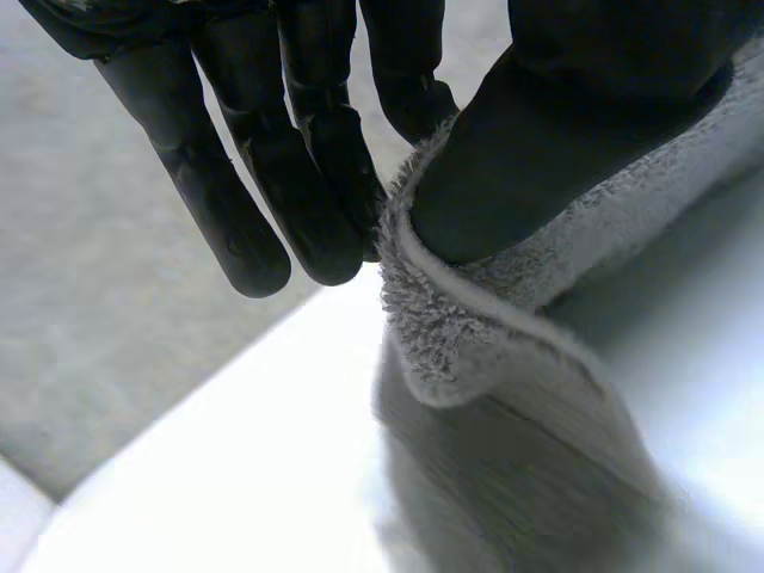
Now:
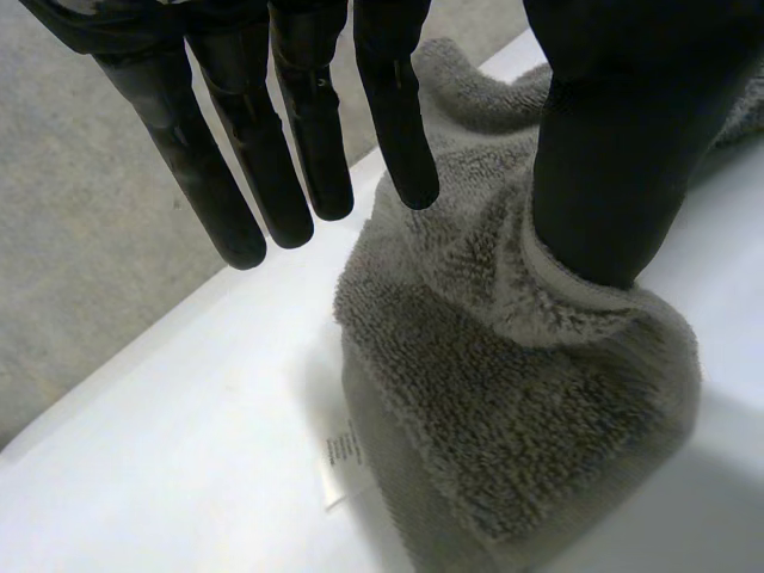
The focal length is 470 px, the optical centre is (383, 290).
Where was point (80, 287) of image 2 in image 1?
[139, 350]
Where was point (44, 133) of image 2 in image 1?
[119, 214]
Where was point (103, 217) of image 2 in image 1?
[163, 287]
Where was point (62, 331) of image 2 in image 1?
[121, 391]
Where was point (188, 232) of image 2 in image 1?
[237, 299]
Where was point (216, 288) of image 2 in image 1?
[263, 353]
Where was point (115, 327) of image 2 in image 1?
[168, 388]
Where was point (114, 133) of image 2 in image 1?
[177, 212]
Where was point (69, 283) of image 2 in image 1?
[130, 347]
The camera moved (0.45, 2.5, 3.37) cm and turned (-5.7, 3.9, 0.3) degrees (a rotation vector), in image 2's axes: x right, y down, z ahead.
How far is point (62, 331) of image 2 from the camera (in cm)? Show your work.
Same point in image 1: (121, 391)
Lens distortion: small
Corrected for the turn = (121, 391) rotated by (5.7, -3.9, -0.3) degrees = (83, 348)
Disparity in x = 83 - 62 = 21 px
Pixels from centre = 83 - 383 = -300 px
Depth = (focal length * move right - pixels from centre * move ahead) / disparity = (470 * 0.45 - (-300) * 3.37) / 21 = (211.5 - (-1011)) / 21 = 1222.5 / 21 = 58.2 cm
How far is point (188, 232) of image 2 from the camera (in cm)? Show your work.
Same point in image 1: (237, 299)
Lens distortion: small
Corrected for the turn = (237, 299) rotated by (5.7, -3.9, -0.3) degrees = (201, 253)
Disparity in y = 253 - 232 = 21 px
Pixels from centre = 253 - 290 = -37 px
Depth = (focal length * move down - pixels from centre * move ahead) / disparity = (470 * 2.5 - (-37) * 3.37) / 21 = (1175 - (-124.69)) / 21 = 1299.69 / 21 = 61.9 cm
